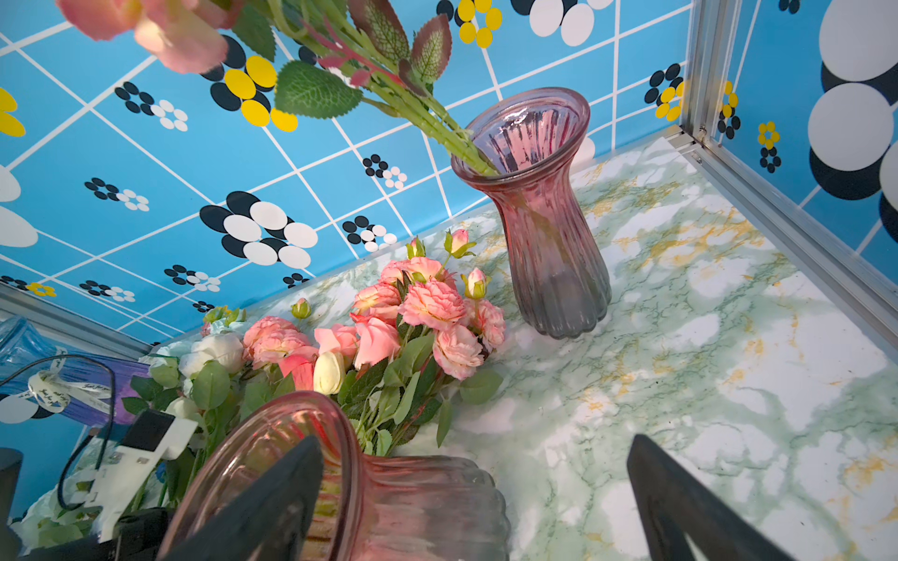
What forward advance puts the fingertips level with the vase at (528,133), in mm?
202 mm.
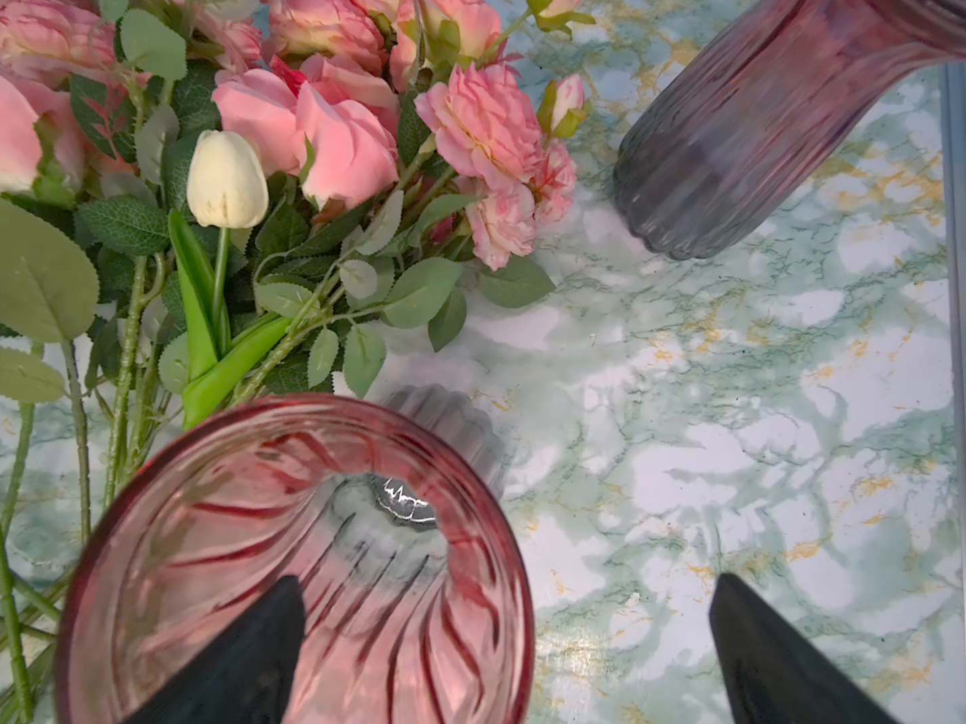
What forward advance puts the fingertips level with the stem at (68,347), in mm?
149 mm.
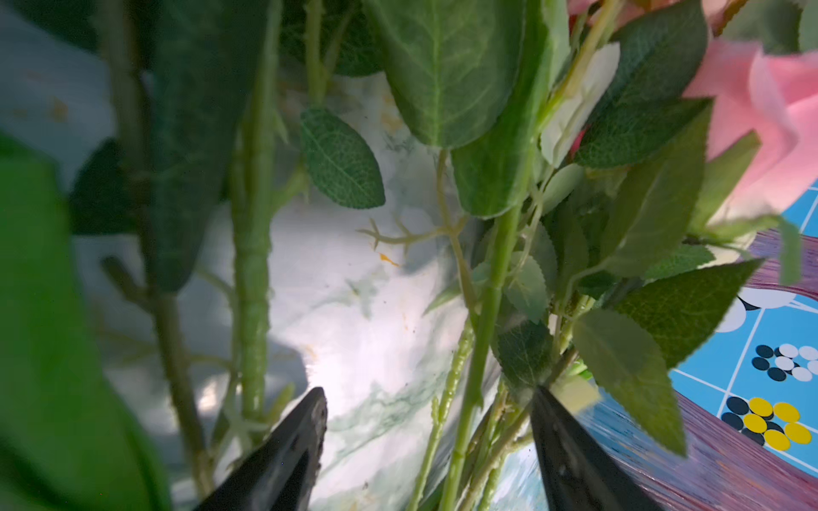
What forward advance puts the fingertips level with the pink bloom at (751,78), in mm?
39 mm.
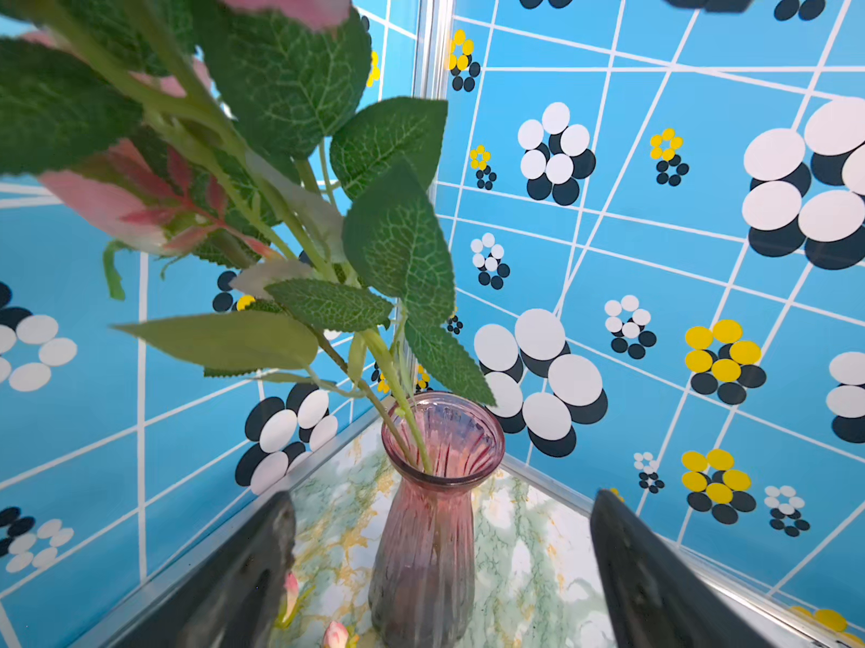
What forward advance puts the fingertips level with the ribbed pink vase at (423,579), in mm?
118 mm.
